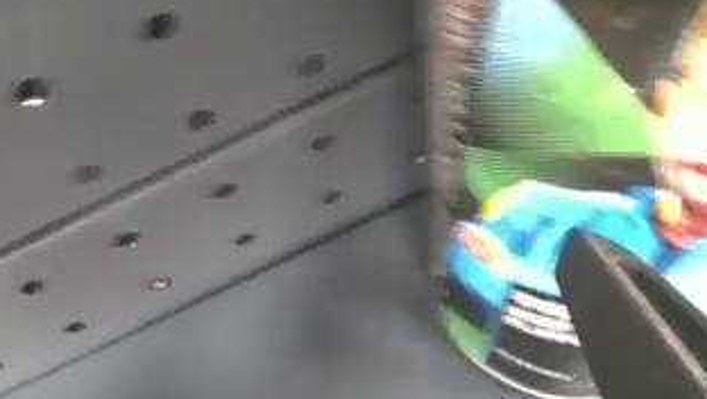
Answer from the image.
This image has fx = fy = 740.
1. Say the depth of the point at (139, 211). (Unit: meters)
Approx. 0.162 meters.
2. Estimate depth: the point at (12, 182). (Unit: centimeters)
Approx. 13.7 centimeters.
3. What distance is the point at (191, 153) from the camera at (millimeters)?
Approx. 157 millimeters.
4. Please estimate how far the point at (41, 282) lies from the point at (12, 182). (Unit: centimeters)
Approx. 3.5 centimeters.
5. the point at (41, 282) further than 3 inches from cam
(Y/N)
Y.
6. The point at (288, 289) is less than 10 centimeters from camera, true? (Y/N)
N.
